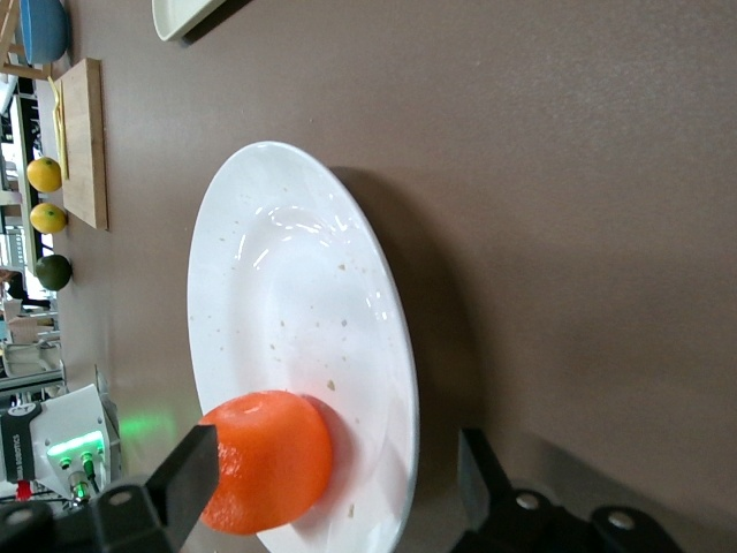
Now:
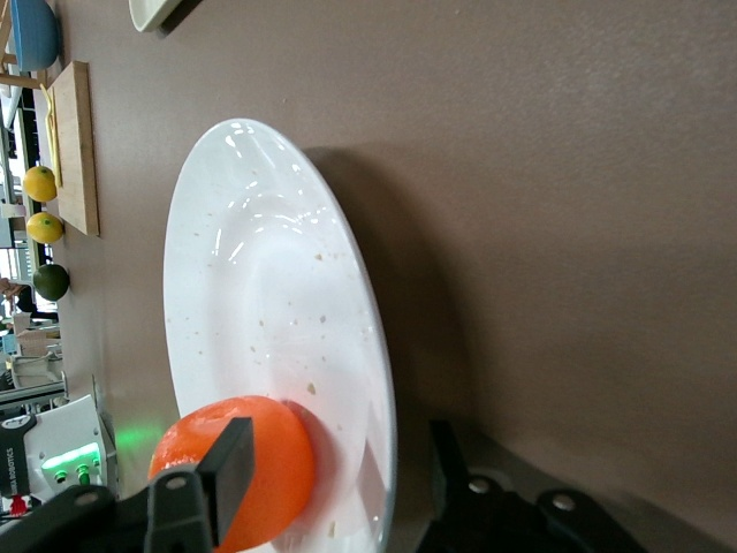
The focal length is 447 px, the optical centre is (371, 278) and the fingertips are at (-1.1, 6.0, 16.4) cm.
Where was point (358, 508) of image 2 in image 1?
[377, 493]
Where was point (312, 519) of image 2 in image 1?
[331, 501]
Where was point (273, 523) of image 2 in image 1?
[295, 505]
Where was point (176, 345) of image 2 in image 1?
[198, 341]
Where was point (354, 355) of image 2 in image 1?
[375, 357]
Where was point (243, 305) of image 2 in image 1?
[265, 307]
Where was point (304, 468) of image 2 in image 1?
[322, 456]
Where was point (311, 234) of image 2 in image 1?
[337, 247]
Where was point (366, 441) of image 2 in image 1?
[385, 433]
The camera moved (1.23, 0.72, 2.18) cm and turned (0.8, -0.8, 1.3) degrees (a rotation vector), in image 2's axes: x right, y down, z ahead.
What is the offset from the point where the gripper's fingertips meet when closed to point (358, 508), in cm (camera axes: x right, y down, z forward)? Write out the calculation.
Match in image 1: (377, 493)
Lens distortion: small
Without the rotation = (377, 493) rotated by (-0.8, 0.8, -1.3) degrees = (388, 501)
Shift in x = 388 − 358 = 30 px
Pixels from centre = 388 − 371 = 17 px
Depth = (focal length × move right − pixels from centre × move ahead) ÷ shift = (447 × 1.23 − 17 × 2.18) ÷ 30 = (549.81 − 37.06) ÷ 30 = 512.75 ÷ 30 = 17.1 cm
Right of the camera = (x − centre x) × depth ÷ focal length = (358 − 371) × 17.1 ÷ 447 = -0.5 cm
Down from the camera = (y − centre y) × depth ÷ focal length = (508 − 278) × 17.1 ÷ 447 = 8.8 cm
Offset = (right, down, depth) − fingertips = (-0.5, 8.8, 17.1) − (-1.1, 6.0, 16.4) = (0.6, 2.8, 0.7) cm
Between the fingers? no
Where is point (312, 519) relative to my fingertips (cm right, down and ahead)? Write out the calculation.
Match in image 1: (331, 501)
Lens distortion: small
Without the rotation = (331, 501) rotated by (-0.8, 0.8, -1.3) degrees = (342, 509)
Shift in x = 342 − 312 = 30 px
Pixels from centre = 342 − 371 = -29 px
Depth = (focal length × move right − pixels from centre × move ahead) ÷ shift = (447 × 1.23 − (-29) × 2.18) ÷ 30 = (549.81 − (-63.22)) ÷ 30 = 613.03 ÷ 30 = 20.4 cm
Right of the camera = (x − centre x) × depth ÷ focal length = (312 − 371) × 20.4 ÷ 447 = -2.7 cm
Down from the camera = (y − centre y) × depth ÷ focal length = (519 − 278) × 20.4 ÷ 447 = 11.0 cm
Offset = (right, down, depth) − fingertips = (-2.7, 11.0, 20.4) − (-1.1, 6.0, 16.4) = (-1.6, 5.0, 4.0) cm
Between the fingers? no
